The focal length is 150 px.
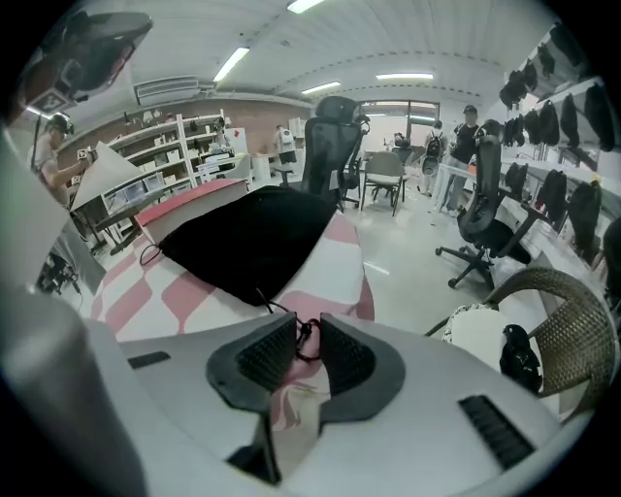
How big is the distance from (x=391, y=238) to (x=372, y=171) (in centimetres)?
84.9

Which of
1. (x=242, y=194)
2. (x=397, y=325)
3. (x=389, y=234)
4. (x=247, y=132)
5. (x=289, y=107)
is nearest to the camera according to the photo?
(x=242, y=194)

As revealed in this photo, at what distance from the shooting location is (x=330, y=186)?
1133 mm

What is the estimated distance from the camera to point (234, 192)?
0.339m

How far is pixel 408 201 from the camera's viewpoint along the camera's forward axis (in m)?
2.269

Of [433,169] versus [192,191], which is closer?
[192,191]

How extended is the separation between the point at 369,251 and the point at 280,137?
158.01 inches

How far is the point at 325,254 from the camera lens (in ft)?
0.585

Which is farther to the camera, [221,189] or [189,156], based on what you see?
[189,156]

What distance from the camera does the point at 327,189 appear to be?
44.83 inches

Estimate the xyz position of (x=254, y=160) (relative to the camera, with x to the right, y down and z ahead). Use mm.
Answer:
(-1642, -2439, 3911)

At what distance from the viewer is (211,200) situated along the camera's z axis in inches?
11.30

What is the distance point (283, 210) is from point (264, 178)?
456.6cm

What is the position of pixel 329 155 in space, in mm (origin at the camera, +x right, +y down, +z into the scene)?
(149, -641, 991)

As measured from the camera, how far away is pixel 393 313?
0.758 metres

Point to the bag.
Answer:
(247, 238)

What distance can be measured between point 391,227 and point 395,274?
29.15 inches

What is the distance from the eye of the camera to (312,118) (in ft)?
2.435
